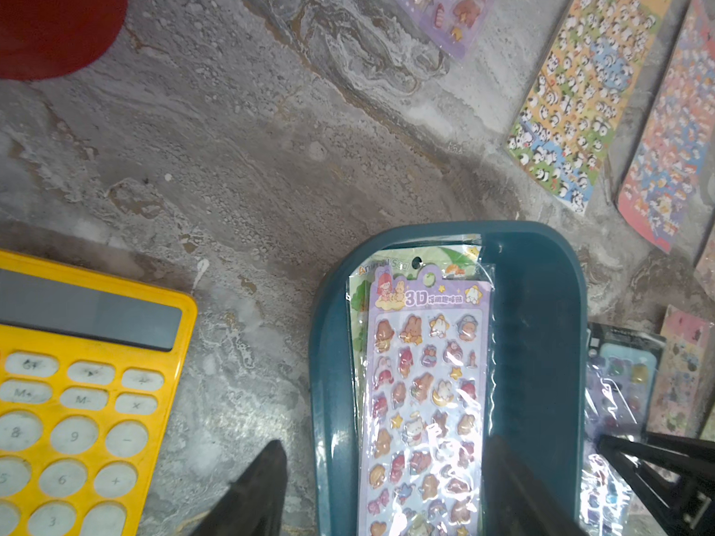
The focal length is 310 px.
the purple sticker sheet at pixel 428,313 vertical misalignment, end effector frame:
down by 2.6 centimetres
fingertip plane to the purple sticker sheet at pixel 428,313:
11.0 centimetres
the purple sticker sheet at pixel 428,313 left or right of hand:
right
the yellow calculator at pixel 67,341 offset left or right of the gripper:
left by 13.7 centimetres
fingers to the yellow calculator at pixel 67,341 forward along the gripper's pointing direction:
4.5 centimetres
